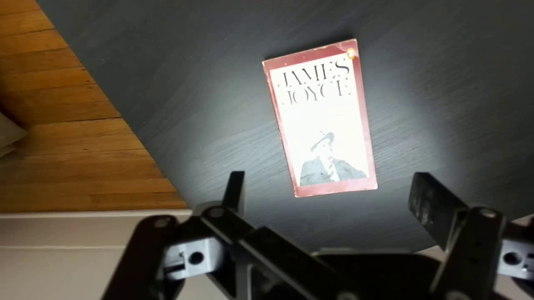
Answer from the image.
In the real world, how wide is the book in mm? Reply in plain English. My estimate is 110 mm.
Where along the depth axis is the book, counting from the camera in mm? Reply in plain English. About 383 mm.
Determine the length of the book. Answer in mm. Reply in plain English. I'd put the book at 192 mm.
